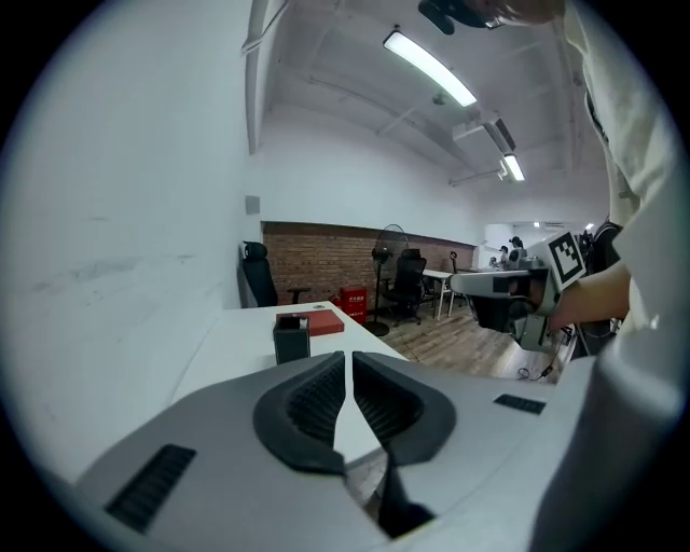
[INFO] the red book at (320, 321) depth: 0.6 m
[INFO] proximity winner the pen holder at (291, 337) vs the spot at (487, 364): The pen holder at (291, 337)
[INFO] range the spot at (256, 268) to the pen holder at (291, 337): 1.2 m
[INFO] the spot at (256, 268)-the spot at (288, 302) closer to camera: The spot at (256, 268)
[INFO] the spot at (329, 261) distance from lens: 2.2 m
